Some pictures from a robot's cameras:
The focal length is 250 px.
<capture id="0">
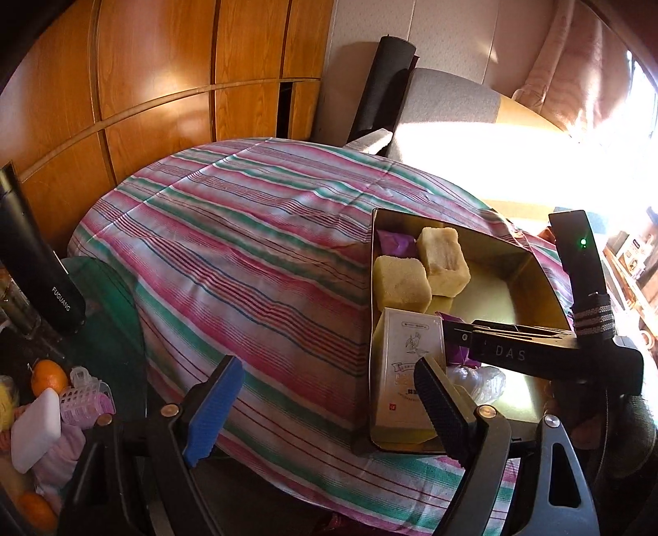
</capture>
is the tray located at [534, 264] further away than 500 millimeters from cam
no
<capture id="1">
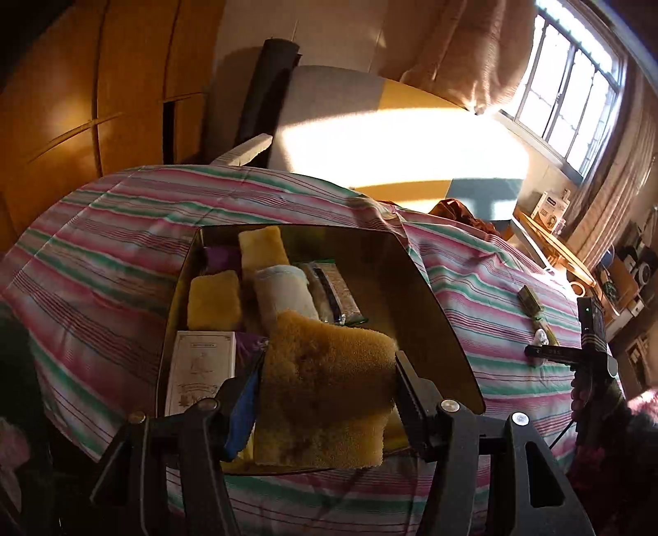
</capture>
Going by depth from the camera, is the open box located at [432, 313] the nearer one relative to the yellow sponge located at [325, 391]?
no
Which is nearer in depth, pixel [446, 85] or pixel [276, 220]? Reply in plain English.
I'd say pixel [276, 220].
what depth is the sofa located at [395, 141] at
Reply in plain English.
The sofa located at [395, 141] sits about 848 millimeters away.
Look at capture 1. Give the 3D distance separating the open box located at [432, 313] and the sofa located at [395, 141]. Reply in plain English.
Straight line: 848 millimeters.
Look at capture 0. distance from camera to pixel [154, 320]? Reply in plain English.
It's about 217 millimeters away.
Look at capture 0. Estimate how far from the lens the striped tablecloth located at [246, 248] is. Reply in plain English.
Looks like 305 millimeters.
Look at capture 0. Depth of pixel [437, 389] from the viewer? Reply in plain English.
Roughly 84 millimeters.
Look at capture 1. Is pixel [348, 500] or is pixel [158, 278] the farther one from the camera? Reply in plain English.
My answer is pixel [158, 278].
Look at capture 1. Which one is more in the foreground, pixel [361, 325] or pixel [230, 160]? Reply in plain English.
Pixel [361, 325] is closer to the camera.
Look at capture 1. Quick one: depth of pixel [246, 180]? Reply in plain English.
About 483 millimeters.
